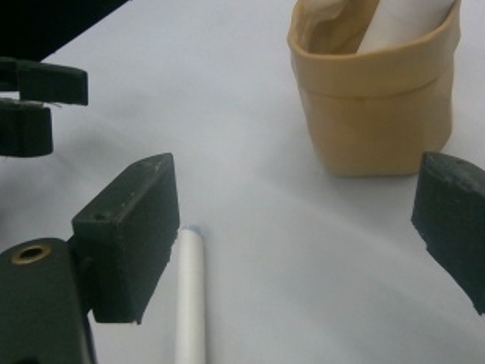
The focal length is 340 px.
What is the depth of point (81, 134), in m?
0.279
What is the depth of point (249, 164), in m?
0.207
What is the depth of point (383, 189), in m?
0.171
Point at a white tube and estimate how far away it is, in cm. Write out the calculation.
Location: (189, 341)
Edge pixels: (178, 296), (203, 296)
Apparent span = 203 − 178 = 25 px
Real span ≈ 1.1 cm
Distance = focal length × real span / apparent span = 340 × 1.1 / 25 = 15.0 cm
